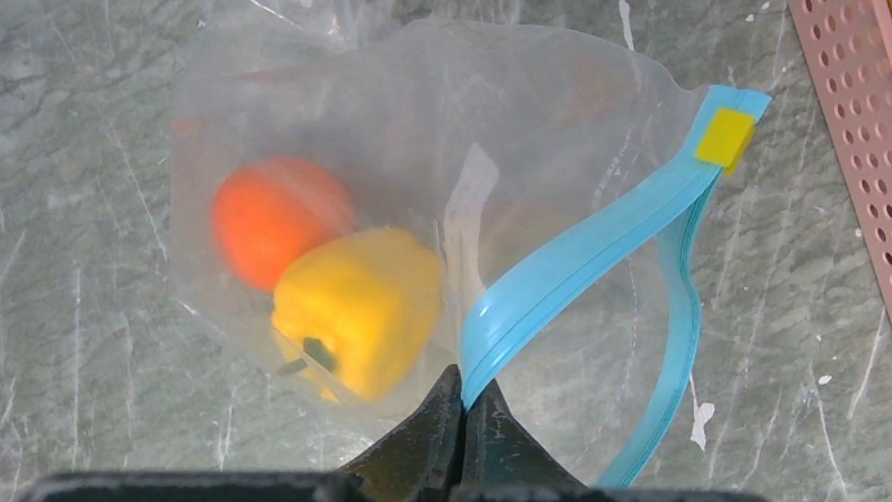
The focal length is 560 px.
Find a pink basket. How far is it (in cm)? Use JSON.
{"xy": [888, 102], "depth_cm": 26.1}
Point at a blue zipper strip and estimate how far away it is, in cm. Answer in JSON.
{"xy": [662, 209], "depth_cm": 13.1}
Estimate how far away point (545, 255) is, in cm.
11.8
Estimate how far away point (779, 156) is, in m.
0.331
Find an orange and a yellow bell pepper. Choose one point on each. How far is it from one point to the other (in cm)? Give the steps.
Orange: pixel (282, 205), depth ≈ 27.6 cm
Yellow bell pepper: pixel (358, 299), depth ≈ 25.6 cm
Gap in the image plane ≈ 6.4 cm
Depth gap = 27.6 − 25.6 = 2.0 cm
Distance = √(gap in the image plane² + depth gap²) = √(6.4² + 2.0²) = 6.7 cm
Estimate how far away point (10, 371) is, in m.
0.373
